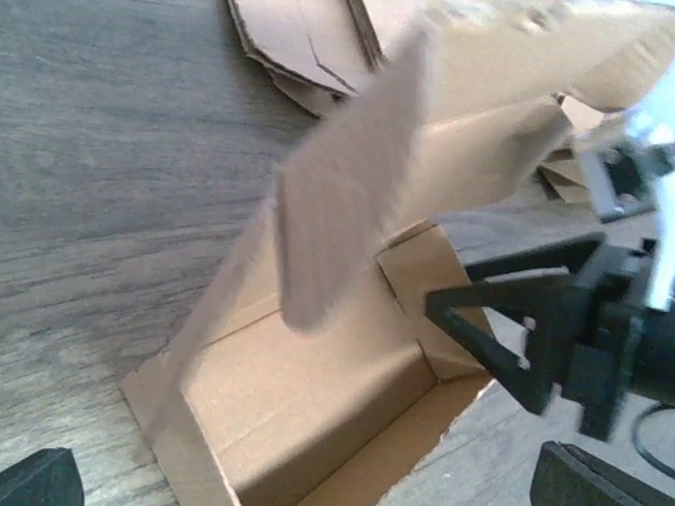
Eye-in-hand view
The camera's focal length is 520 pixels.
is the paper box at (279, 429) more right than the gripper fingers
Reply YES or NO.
NO
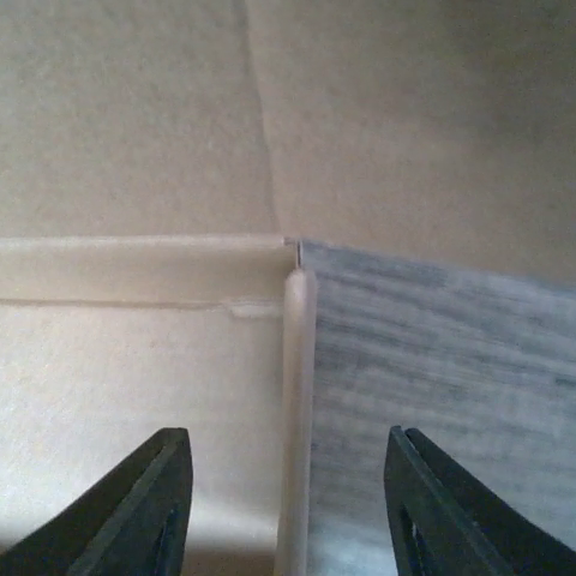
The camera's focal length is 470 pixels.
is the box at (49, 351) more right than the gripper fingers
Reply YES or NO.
NO
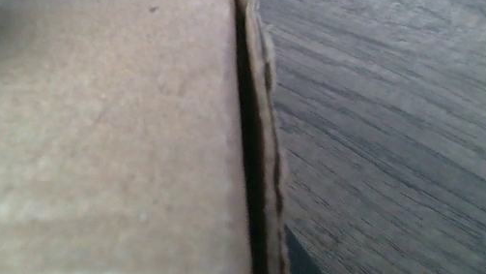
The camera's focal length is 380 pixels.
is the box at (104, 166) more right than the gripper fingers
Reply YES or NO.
NO
